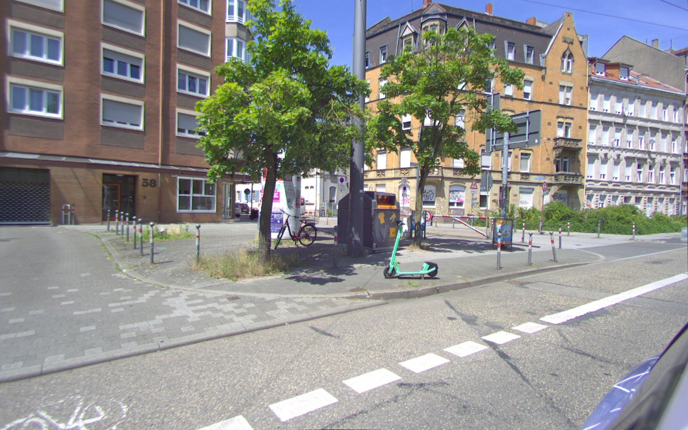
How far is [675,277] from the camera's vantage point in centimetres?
838

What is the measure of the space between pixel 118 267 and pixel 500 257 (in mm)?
10096

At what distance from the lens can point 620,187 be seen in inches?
1504

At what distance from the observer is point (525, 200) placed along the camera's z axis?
3485cm

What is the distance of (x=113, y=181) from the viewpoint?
75.0 ft

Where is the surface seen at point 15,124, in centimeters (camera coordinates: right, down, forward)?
(-1607, -410, 1766)

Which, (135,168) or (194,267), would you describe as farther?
(135,168)

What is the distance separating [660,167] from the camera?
40.0 meters

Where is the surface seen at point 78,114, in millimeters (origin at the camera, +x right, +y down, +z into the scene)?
(-14028, -4974, 19116)

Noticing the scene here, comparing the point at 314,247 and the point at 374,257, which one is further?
the point at 314,247

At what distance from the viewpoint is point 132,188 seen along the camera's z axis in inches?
858

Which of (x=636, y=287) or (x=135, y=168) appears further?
(x=135, y=168)

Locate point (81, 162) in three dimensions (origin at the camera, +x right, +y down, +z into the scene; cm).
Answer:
(-1392, -250, 1919)

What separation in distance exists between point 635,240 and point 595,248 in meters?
6.03

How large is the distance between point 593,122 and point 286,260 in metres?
41.1

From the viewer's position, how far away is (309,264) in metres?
8.45

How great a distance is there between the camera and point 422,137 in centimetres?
1237

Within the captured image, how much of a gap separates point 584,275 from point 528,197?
29.1 m

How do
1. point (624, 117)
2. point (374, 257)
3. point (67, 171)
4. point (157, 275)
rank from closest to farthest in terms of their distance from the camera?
point (157, 275) → point (374, 257) → point (67, 171) → point (624, 117)

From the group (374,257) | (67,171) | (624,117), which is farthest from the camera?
(624,117)

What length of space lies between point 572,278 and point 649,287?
1354 millimetres

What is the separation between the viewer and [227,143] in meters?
7.53

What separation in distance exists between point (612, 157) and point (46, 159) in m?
48.4
